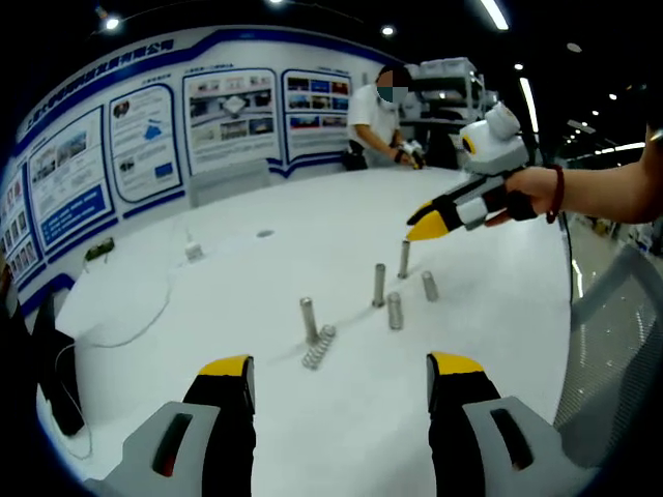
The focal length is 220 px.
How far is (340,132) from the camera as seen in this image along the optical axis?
7.952 ft

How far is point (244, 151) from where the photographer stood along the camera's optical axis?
1.85m

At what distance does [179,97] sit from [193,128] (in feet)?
1.21

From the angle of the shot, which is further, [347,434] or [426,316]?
[426,316]

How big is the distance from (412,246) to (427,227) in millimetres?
170

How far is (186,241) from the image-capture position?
49.5cm

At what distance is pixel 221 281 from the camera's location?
1.087ft

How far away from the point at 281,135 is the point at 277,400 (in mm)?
2363

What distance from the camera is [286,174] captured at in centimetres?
224.6

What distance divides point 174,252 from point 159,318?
0.862 feet

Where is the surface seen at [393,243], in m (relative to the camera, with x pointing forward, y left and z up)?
(0.418, -0.110, 0.020)

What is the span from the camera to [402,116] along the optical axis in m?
2.26

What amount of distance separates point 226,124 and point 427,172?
5.897ft

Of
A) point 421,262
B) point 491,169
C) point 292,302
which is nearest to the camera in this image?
point 491,169

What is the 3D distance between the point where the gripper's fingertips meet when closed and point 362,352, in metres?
0.10

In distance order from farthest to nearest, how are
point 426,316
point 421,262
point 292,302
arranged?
point 421,262, point 292,302, point 426,316

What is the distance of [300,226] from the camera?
0.53 m

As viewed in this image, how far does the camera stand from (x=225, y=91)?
4.733 feet

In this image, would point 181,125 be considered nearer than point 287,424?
No

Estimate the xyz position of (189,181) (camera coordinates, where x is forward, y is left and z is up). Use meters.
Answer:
(0.859, 0.722, 0.354)

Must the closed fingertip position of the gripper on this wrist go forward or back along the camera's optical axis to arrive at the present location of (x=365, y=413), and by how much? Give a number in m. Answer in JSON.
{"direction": "forward", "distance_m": 0.033}

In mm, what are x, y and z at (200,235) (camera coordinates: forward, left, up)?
(523, 375, 51)

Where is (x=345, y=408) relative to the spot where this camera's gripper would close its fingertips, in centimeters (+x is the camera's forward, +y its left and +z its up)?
(3.8, -0.4, -7.3)

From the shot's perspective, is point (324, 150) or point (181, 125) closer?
point (181, 125)

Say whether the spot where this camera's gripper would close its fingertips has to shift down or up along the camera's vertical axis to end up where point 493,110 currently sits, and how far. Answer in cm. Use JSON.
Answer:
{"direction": "up", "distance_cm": 21.1}

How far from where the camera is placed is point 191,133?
4.703ft

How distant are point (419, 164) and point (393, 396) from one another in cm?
157.4
